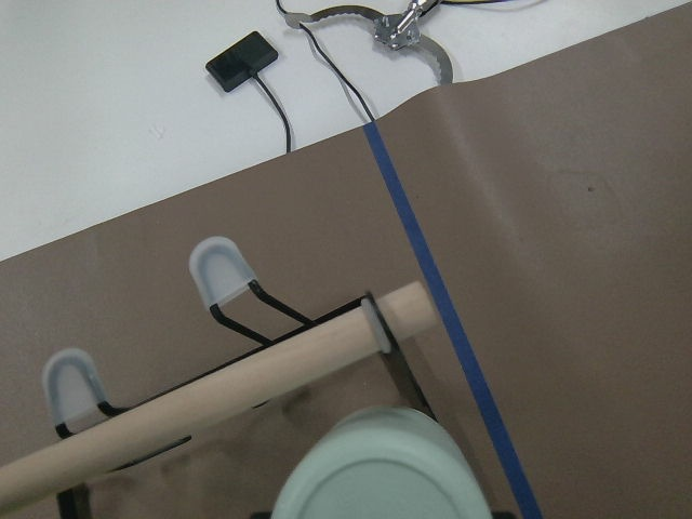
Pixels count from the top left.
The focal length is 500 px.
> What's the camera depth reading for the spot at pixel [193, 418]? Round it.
15 centimeters
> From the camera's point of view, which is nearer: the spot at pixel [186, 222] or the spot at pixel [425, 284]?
the spot at pixel [425, 284]
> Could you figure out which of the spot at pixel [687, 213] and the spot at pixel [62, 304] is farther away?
the spot at pixel [62, 304]
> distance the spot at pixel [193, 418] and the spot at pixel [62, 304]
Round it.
29 centimeters
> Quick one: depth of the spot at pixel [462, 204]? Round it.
35 centimeters
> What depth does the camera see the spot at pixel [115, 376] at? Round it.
35 centimeters
